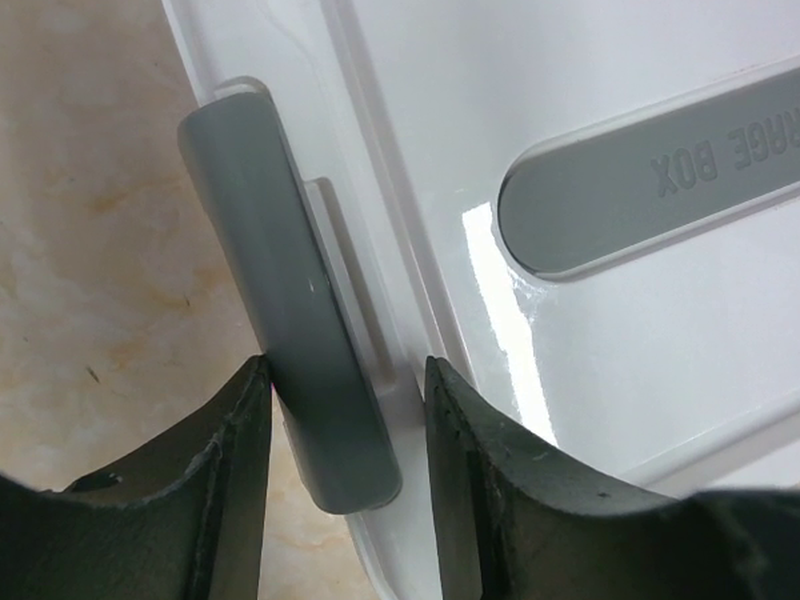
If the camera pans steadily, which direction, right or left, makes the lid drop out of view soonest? left
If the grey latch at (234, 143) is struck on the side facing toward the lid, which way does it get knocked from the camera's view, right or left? left
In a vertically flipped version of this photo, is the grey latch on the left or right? left
